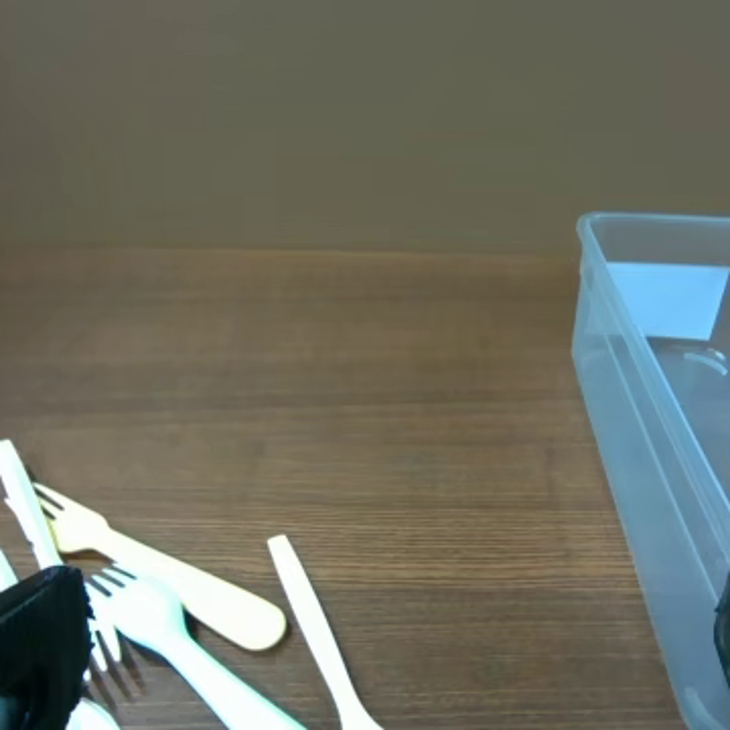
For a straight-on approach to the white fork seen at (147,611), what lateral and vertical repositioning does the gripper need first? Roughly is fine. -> Just 11 cm to the left and 13 cm down.
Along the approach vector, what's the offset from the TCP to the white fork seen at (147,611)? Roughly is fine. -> Around 12 cm to go.
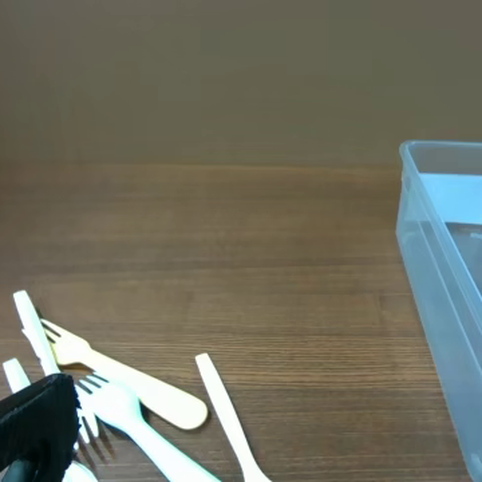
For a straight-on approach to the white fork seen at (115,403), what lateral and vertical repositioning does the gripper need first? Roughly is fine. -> Just 11 cm to the left and 13 cm down.
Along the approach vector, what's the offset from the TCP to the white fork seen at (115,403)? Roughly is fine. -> Around 12 cm to go.
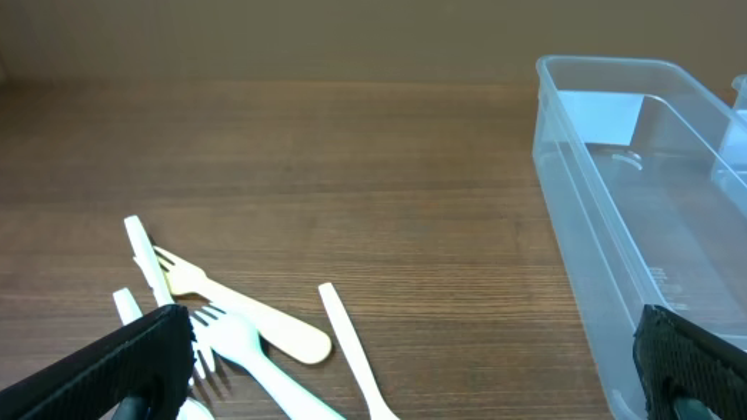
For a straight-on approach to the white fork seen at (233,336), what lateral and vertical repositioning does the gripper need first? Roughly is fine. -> Just 11 cm to the left and 13 cm down.
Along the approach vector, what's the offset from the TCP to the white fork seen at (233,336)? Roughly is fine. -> Around 12 cm to go.
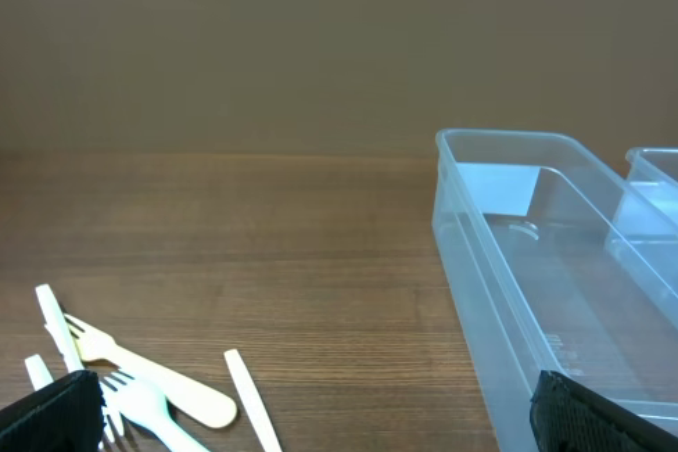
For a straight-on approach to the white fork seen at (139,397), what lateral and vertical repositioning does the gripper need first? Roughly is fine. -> Just 11 cm to the left and 13 cm down.
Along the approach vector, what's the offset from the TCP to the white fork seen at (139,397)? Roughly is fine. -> Around 13 cm to go.
